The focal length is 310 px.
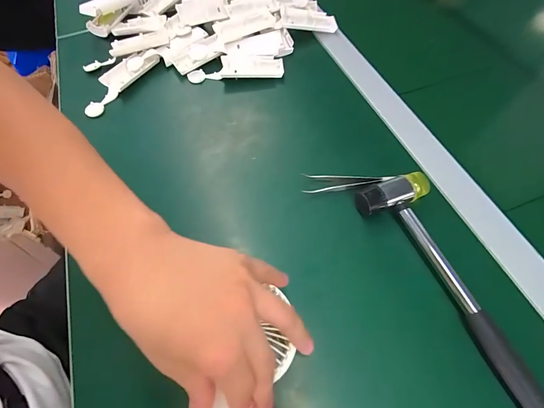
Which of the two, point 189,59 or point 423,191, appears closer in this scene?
point 423,191

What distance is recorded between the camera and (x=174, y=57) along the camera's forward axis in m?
0.437

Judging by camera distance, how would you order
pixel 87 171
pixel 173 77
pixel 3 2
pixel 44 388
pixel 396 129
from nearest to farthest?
1. pixel 87 171
2. pixel 44 388
3. pixel 396 129
4. pixel 173 77
5. pixel 3 2

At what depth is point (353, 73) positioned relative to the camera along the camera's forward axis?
0.433 metres

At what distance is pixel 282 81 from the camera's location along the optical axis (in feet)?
1.423

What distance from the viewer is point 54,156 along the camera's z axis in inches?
8.27

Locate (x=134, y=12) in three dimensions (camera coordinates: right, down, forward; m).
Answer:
(-0.241, -0.336, 0.504)

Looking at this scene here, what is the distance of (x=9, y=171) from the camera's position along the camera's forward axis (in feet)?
0.677

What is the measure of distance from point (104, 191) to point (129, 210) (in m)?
0.025

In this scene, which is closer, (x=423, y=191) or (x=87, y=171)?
(x=87, y=171)

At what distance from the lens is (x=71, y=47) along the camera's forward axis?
48.1 centimetres

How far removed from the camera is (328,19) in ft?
1.590

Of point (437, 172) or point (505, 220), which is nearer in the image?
point (505, 220)

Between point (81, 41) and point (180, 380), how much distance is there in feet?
1.765

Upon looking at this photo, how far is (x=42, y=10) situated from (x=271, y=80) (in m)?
0.857

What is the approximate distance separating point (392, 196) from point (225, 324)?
0.736 feet

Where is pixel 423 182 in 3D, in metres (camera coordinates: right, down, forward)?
(0.154, -0.024, 0.335)

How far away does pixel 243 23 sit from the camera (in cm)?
45.1

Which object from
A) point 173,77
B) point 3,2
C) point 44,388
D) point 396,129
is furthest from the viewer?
point 3,2

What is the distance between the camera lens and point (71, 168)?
0.211 metres

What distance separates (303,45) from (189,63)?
0.579ft

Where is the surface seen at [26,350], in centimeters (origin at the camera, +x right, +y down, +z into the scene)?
(-26.9, 15.9, 32.9)

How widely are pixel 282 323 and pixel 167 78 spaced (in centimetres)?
37.5
